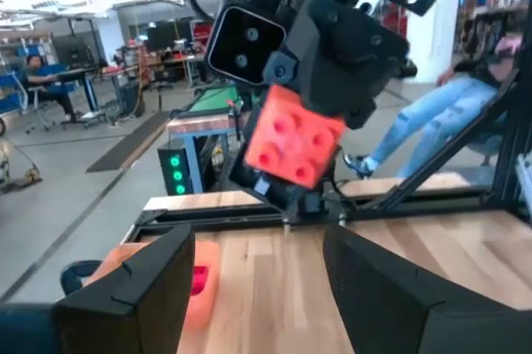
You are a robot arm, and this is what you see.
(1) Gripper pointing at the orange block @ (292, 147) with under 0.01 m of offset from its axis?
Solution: Nope
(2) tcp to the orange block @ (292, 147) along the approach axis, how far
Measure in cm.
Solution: 4.5
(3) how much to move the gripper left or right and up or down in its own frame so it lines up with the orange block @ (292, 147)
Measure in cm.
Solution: 1.5 right and 2.1 up
